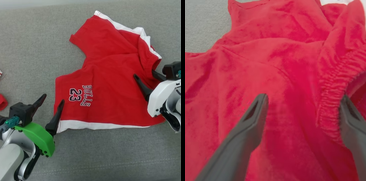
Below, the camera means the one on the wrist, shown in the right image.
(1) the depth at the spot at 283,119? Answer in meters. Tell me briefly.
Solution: From where the picture was taken, the spot at 283,119 is about 0.128 meters away.
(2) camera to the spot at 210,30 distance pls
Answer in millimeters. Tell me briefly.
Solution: From the lens, the spot at 210,30 is about 241 millimeters away.
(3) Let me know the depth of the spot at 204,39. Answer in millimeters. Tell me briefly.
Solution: Looking through the camera, the spot at 204,39 is about 231 millimeters away.
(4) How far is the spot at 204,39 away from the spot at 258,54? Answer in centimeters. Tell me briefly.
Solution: Between the spot at 204,39 and the spot at 258,54, the distance is 10.2 centimeters.
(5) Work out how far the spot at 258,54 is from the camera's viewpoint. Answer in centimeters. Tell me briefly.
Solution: Seen from the camera, the spot at 258,54 lies at a depth of 17.1 centimeters.
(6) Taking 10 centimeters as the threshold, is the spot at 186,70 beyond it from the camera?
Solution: Yes.
